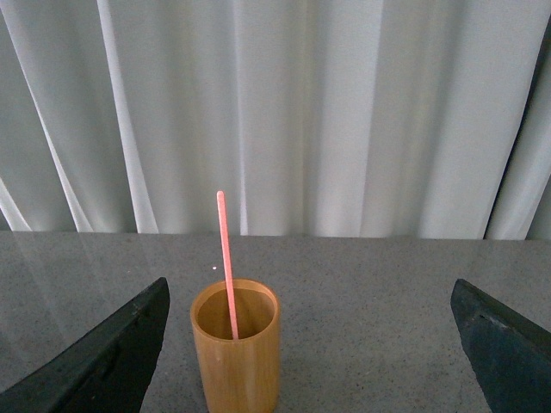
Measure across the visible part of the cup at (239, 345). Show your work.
True size ~ 7.4 cm
Edges: (195, 345), (278, 345)
Size in pixels = 278 - 195 = 83 px
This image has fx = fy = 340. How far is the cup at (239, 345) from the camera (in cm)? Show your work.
Distance = focal length * true size / size in pixels = 340 * 7.4 / 83 = 30.3 cm
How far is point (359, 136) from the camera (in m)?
0.536
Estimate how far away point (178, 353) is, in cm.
42.1
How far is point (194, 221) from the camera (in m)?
0.665
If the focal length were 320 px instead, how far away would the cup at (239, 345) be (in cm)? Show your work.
Distance = focal length * true size / size in pixels = 320 * 7.4 / 83 = 28.5 cm
